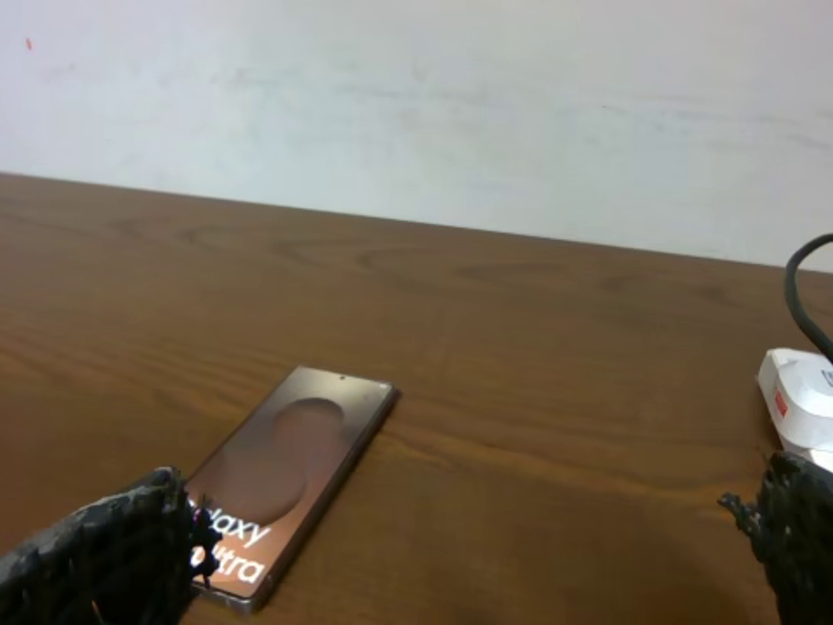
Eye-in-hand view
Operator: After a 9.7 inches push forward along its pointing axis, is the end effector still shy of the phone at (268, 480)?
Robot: No.
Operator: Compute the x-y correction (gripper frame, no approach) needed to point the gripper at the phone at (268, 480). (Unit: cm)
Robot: 10.7 centimetres left and 14.2 centimetres down.
